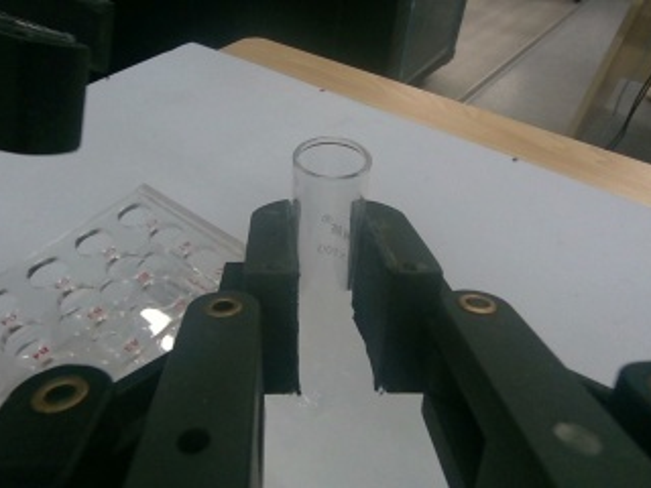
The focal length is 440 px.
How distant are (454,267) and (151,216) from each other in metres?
0.190

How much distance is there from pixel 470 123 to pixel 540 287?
23.4 centimetres

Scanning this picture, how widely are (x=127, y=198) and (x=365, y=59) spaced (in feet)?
4.567

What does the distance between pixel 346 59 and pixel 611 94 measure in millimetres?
793

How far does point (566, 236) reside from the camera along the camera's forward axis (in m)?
0.320

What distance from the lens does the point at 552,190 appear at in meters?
0.356

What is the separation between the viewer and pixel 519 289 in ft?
0.933

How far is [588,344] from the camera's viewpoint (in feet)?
0.850

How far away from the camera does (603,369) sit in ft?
0.815

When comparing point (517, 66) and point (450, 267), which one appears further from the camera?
point (517, 66)

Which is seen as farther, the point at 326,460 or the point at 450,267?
the point at 450,267

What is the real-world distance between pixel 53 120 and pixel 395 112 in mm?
427

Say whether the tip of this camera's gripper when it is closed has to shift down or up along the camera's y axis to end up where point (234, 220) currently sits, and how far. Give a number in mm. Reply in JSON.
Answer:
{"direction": "up", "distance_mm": 23}

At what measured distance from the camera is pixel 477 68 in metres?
2.114

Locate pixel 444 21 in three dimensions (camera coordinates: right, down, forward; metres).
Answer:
(0.453, -0.857, 1.728)

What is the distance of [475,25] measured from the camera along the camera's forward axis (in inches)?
98.58

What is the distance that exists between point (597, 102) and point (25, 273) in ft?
5.323

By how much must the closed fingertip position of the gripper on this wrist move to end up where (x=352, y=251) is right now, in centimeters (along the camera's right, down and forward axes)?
(0.5, -0.5, -2.1)

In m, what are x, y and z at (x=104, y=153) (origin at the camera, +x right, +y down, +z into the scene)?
(-0.190, -0.078, 0.366)

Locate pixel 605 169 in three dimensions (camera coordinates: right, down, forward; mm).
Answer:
(251, -67, 416)

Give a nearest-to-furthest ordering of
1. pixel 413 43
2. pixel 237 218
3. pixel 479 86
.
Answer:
pixel 237 218, pixel 413 43, pixel 479 86

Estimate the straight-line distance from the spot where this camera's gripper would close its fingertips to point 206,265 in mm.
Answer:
96

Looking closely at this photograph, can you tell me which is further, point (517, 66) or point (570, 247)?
point (517, 66)

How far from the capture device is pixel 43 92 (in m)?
0.079

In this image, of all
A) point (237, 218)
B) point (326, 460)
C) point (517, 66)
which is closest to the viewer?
point (326, 460)

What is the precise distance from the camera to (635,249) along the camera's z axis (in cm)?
31.5

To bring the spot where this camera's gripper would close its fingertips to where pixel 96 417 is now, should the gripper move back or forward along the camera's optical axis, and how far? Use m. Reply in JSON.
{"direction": "back", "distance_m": 0.062}
